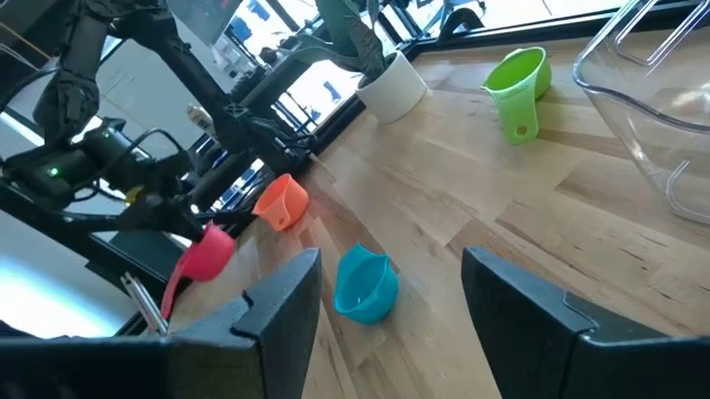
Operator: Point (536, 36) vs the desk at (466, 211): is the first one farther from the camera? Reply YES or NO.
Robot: YES
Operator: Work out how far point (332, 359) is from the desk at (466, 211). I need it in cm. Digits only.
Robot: 18.3
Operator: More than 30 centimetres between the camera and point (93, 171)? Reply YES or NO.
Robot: YES
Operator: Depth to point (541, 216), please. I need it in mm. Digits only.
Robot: 273
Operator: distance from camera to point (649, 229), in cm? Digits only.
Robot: 21.4
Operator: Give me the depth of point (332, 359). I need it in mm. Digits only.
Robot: 323
